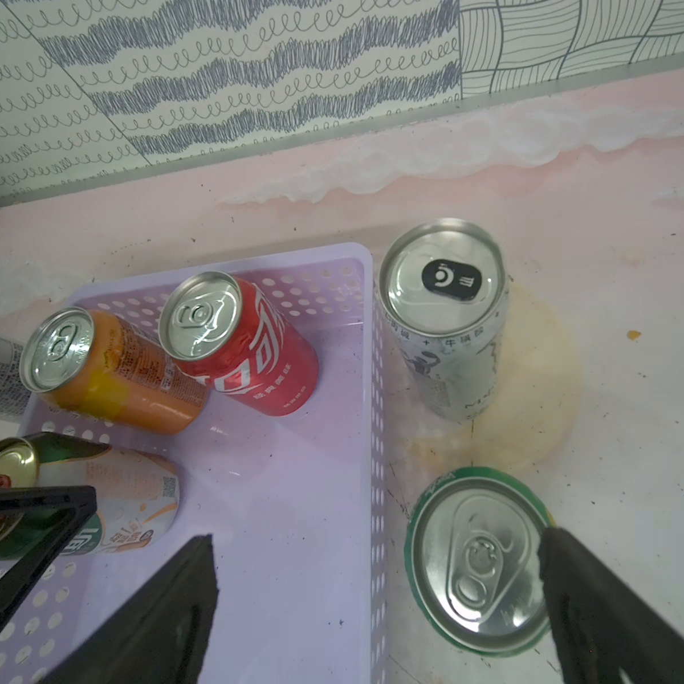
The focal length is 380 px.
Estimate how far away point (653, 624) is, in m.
0.064
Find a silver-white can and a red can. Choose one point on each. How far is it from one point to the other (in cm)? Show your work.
Silver-white can: at (442, 272), depth ≈ 16.3 cm
Red can: at (229, 338), depth ≈ 21.5 cm
Gap in the image plane ≈ 11.4 cm
Depth gap = 21.5 − 16.3 = 5.2 cm
Straight-line distance = √(gap in the image plane² + depth gap²) = √(11.4² + 5.2²) = 12.5 cm
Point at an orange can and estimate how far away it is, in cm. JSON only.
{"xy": [96, 369], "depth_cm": 23.8}
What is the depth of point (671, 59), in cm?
37.6
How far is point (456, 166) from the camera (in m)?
0.373
